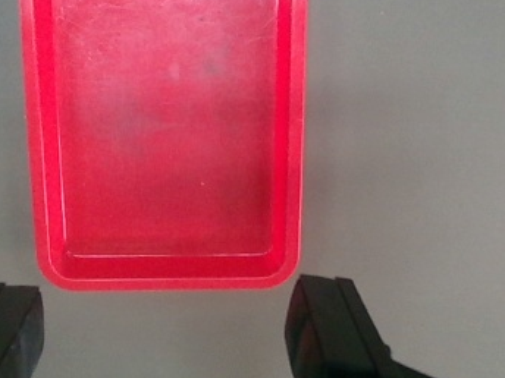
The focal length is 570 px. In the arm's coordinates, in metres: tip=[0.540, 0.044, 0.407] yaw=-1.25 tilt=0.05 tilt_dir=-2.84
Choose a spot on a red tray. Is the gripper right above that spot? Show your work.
Red tray: pixel (165, 57)
Where the gripper would land: (191, 105)
Error right in the picture ≈ -0.025 m
Error up in the picture ≈ 0.048 m
Picture right, in the arm's axes = (cos(yaw), sin(yaw)) = (cos(-1.25), sin(-1.25)) = (0.315, -0.949)
Picture up, in the arm's axes = (-sin(yaw), cos(yaw)) = (0.949, 0.315)
Move = error right × picture right + error up × picture up = -0.025 × (0.315, -0.949) + 0.048 × (0.949, 0.315) = (0.038, 0.039) m
Target = tip + move = (0.540, 0.044) + (0.038, 0.039) = (0.578, 0.083) m
Length of the move = √(0.038² + 0.039²) = 0.054 m
Lined up (within 0.02 m)? 0.054 ≥ 0.02, so no
